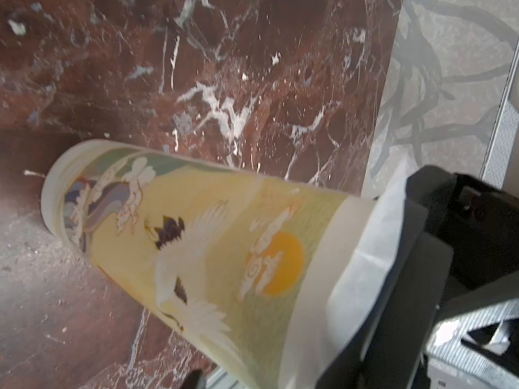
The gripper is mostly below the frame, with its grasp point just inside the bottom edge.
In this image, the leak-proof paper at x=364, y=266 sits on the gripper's right.
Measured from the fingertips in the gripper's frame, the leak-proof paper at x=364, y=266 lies 2.4 cm right, 2.7 cm up and 1.4 cm forward.
